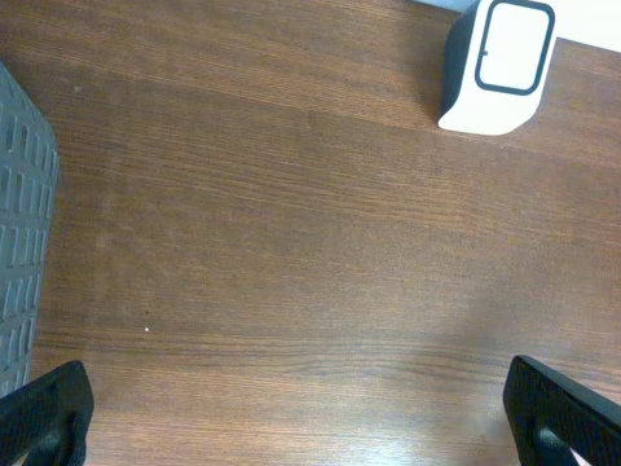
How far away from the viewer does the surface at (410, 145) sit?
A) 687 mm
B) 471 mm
B
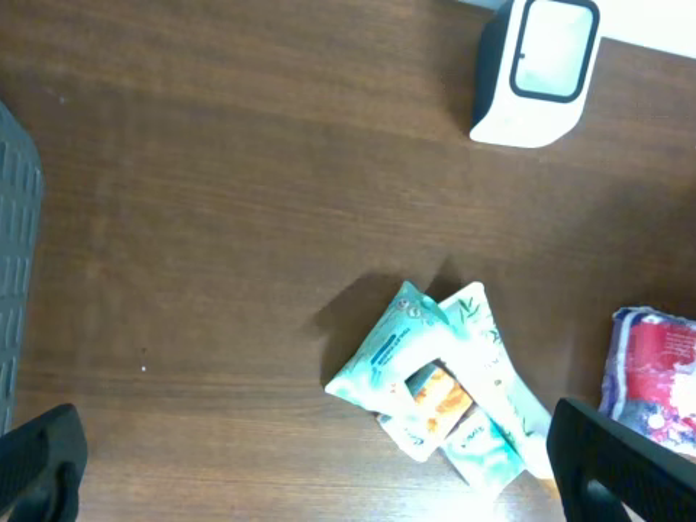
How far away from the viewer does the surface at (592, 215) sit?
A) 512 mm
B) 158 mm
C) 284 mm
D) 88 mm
A
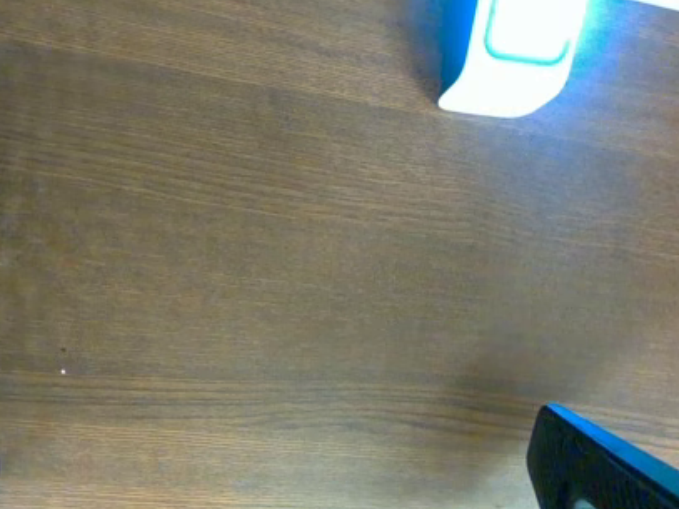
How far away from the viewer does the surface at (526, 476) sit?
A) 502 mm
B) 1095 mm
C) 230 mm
A
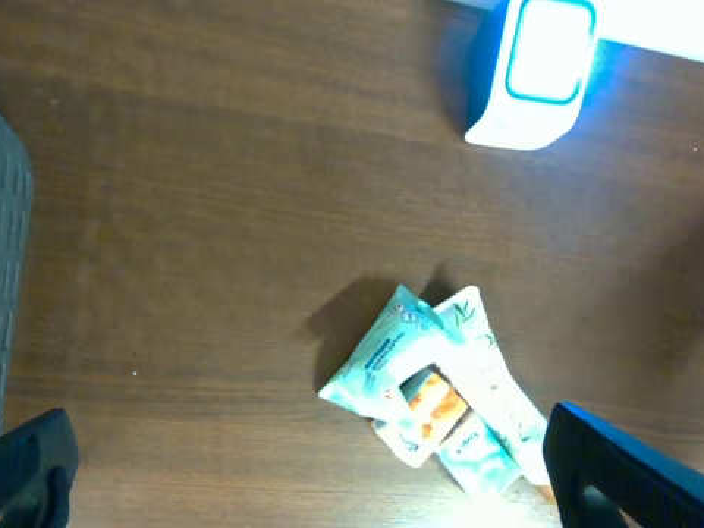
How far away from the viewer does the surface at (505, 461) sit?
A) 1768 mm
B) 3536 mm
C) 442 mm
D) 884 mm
C
